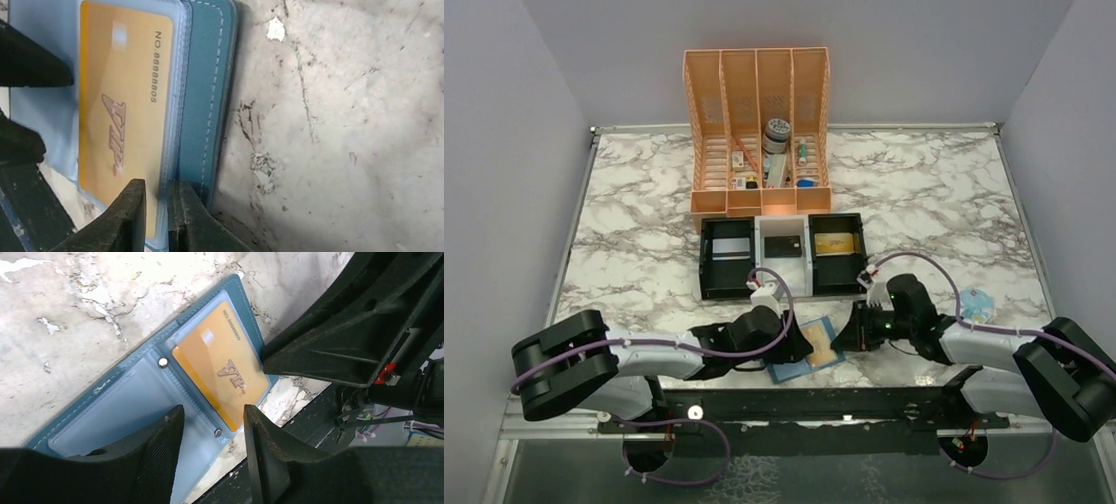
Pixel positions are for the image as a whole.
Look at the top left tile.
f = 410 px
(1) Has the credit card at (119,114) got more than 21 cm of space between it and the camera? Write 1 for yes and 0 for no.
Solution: 0
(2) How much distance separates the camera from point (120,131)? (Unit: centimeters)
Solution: The camera is 16 cm from point (120,131).
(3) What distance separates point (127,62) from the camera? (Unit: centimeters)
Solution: That's 15 cm.
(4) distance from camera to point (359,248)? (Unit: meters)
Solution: Looks like 0.11 m.
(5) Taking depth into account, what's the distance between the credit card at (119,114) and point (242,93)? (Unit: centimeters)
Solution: That's roughly 6 cm.
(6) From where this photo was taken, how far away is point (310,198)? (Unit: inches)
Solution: About 5 in from the camera.
